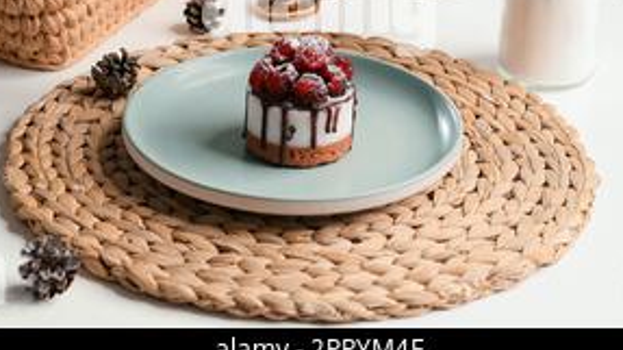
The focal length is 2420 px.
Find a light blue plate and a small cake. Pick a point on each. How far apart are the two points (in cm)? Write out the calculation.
Light blue plate: pixel (235, 179), depth ≈ 151.4 cm
Small cake: pixel (300, 105), depth ≈ 152.5 cm
Offset across the image ≈ 6.1 cm
Depth offset = 152.5 − 151.4 = 1.1 cm
Distance = √(offset across the image² + depth offset²) = √(6.1² + 1.1²) = 6.2 cm
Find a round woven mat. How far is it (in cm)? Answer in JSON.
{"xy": [309, 253], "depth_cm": 145.8}
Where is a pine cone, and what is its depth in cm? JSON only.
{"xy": [48, 266], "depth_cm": 141.3}
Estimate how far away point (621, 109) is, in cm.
164.9
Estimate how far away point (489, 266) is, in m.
1.442
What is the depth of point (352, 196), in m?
1.473
